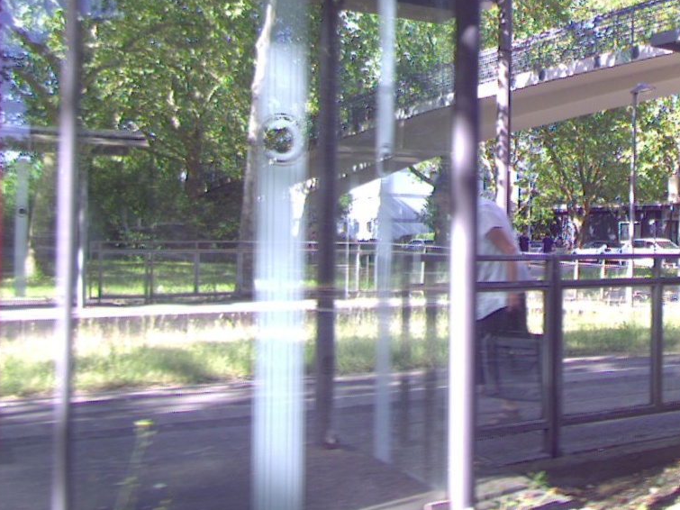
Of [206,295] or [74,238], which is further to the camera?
[206,295]

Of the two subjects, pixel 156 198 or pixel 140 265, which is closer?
pixel 140 265

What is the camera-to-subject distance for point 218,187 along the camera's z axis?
4696 cm

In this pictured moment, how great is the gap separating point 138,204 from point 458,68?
3575cm

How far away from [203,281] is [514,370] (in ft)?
34.7

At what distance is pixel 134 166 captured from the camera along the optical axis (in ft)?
156

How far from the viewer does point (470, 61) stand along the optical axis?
317 cm

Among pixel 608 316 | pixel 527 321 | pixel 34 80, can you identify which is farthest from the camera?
pixel 608 316

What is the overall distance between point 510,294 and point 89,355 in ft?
17.4

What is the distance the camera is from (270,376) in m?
8.69

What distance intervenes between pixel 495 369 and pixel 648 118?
185 ft

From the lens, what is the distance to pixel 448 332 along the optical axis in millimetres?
3234

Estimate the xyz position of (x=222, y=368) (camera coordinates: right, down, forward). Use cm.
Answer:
(-109, 105, 887)

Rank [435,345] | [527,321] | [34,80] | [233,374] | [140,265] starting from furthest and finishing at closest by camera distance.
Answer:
[140,265], [233,374], [527,321], [435,345], [34,80]

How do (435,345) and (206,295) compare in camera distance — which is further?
(206,295)

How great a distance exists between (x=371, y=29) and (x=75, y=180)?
5.51ft

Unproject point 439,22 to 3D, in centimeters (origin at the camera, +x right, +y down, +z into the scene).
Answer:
(36, -80, 314)

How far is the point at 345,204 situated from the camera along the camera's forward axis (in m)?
50.3

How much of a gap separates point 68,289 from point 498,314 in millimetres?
2849

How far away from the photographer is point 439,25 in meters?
3.14

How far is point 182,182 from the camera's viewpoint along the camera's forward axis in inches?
1549

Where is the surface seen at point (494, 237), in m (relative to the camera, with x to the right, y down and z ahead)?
(0.90, -0.10, 5.04)

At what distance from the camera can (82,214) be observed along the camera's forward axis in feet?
9.00
